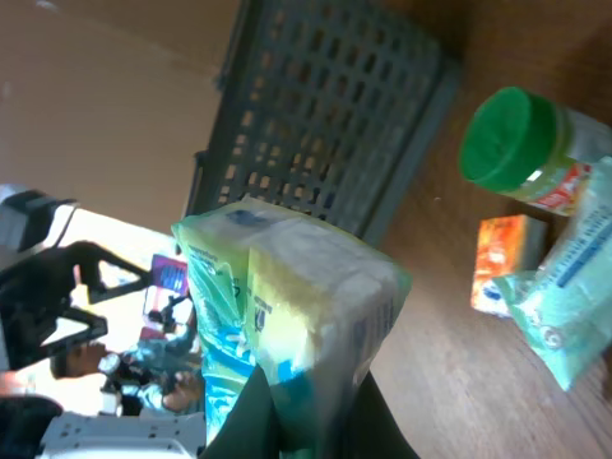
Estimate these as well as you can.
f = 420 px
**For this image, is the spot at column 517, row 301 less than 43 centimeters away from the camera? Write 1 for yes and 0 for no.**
1

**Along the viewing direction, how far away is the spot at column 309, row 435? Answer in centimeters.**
approximately 7.1 centimeters

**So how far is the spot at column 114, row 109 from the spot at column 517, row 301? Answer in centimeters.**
approximately 89.0 centimeters

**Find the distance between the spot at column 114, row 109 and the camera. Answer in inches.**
approximately 35.2 inches

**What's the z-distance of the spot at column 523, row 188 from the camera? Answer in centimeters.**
approximately 26.7 centimeters

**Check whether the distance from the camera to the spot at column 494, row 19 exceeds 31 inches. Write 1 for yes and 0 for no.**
0

